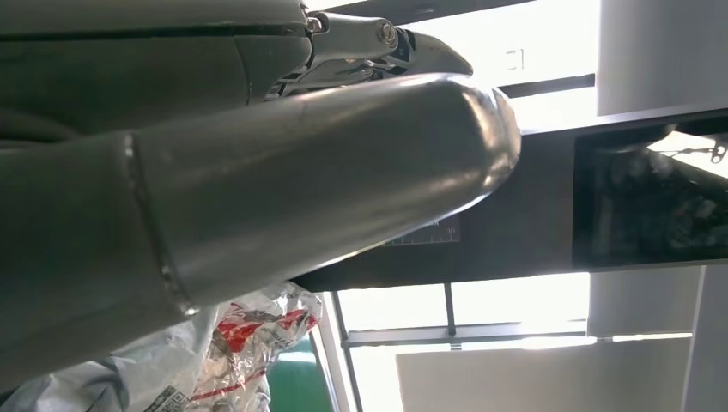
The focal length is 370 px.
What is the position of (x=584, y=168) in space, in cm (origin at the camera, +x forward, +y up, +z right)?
(32.6, 3.6, 19.3)

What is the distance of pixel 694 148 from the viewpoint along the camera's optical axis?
0.307m

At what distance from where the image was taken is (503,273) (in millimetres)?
371

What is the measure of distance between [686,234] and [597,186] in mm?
92

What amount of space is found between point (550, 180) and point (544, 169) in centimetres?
1.2

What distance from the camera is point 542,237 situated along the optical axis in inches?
13.85

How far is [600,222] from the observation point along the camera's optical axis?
33.9 cm

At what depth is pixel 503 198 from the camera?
13.63 inches

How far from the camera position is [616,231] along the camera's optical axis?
1.112 ft

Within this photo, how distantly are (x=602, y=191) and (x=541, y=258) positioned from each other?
3.22 inches

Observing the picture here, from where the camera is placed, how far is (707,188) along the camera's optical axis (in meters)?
0.315

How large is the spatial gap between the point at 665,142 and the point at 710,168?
44 millimetres

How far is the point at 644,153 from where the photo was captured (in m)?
0.314

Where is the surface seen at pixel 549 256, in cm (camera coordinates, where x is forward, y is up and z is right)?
(35.7, -4.6, 17.7)

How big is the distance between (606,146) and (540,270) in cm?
12.9

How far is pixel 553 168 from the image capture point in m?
0.330

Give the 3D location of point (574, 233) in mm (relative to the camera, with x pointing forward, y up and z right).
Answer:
(346, -24, 196)
